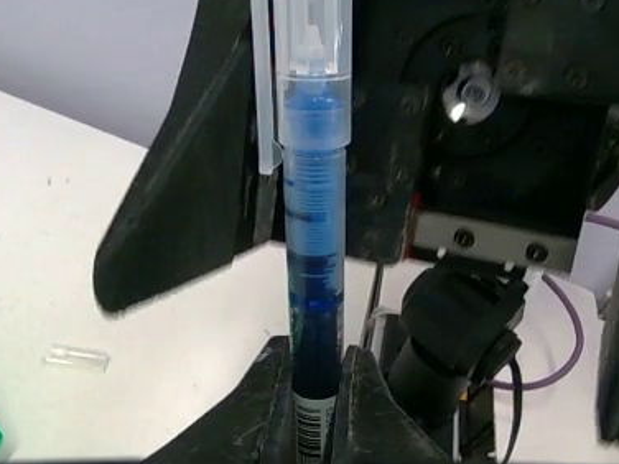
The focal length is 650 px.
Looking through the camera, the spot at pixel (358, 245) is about 18.7 centimetres away.
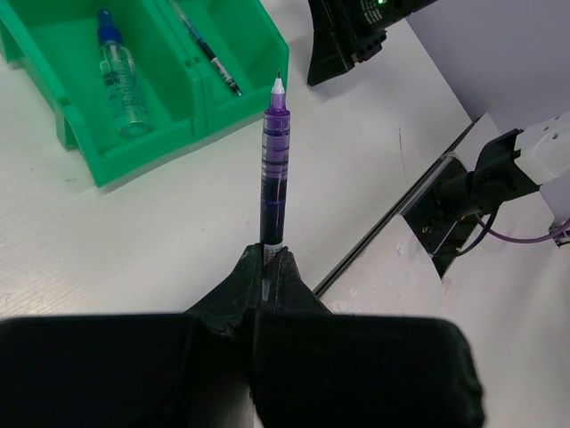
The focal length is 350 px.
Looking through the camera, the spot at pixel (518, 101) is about 66.7 centimetres away.
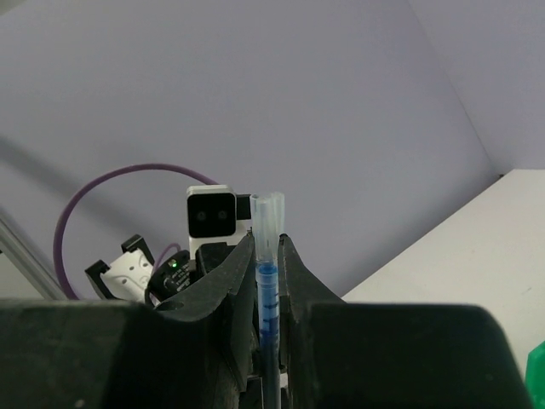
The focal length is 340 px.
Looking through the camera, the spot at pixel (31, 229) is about 67.4 centimetres away.
